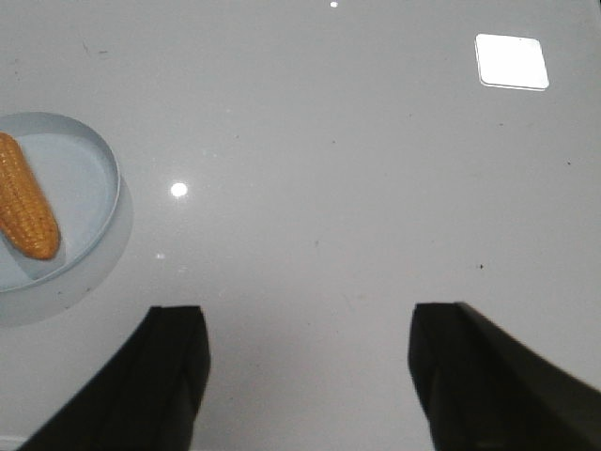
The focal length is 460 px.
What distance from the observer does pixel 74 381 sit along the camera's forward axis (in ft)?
1.164

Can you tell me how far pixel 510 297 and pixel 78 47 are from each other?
51.3 centimetres

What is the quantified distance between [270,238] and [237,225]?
34 millimetres

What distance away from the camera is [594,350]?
0.391 m

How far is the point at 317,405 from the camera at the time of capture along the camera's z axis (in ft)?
1.172

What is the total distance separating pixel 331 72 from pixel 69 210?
30.8cm

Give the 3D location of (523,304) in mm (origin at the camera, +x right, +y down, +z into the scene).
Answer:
(197, 78, 406)

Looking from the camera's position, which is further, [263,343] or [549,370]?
[263,343]

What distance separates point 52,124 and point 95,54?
105 millimetres

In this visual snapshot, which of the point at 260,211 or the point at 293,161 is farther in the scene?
the point at 293,161

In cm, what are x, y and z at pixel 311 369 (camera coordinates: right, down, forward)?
(1.1, 12.3, 36.9)

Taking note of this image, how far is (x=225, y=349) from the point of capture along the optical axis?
373mm

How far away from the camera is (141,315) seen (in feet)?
1.254

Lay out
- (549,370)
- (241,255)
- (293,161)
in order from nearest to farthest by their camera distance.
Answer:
1. (549,370)
2. (241,255)
3. (293,161)

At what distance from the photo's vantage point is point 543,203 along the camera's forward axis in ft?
1.501

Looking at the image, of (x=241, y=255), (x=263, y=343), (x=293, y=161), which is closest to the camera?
(x=263, y=343)

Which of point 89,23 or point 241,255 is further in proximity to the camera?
point 89,23

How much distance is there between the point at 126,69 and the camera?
50.8 centimetres

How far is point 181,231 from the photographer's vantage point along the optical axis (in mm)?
420

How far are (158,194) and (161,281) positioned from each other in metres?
0.088

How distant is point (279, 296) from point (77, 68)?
337 mm

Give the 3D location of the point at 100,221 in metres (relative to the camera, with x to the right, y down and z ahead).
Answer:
(-0.178, 0.006, 0.419)

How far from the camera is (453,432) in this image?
3.24 inches
